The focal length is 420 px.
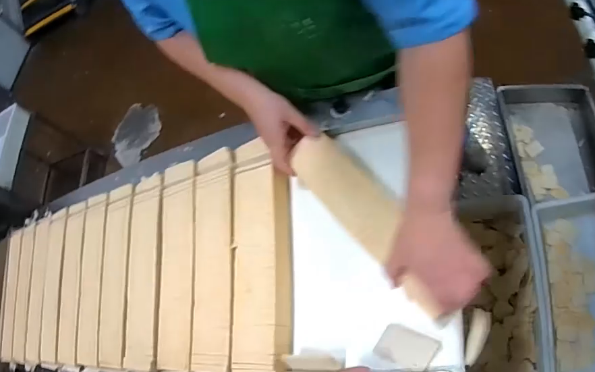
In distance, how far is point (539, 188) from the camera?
1369 millimetres

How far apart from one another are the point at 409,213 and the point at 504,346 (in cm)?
93.7

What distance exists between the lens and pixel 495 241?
3.955 feet

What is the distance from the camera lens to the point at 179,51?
661 millimetres

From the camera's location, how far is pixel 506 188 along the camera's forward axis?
137.7 centimetres

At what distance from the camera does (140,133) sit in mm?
2396

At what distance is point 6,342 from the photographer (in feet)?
2.989

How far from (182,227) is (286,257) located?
206mm

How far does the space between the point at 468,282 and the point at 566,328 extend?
108.1 cm

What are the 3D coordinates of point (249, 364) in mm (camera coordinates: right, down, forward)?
(-71, 259, 565)

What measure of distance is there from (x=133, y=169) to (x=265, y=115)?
1.543 feet

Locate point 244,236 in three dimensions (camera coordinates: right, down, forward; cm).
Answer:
(-8.4, 8.0, 65.8)

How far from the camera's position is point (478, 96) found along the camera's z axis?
1.543 m

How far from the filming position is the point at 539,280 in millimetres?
1131

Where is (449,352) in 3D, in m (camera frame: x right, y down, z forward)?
(0.209, 0.219, 0.503)

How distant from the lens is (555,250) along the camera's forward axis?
1.271m
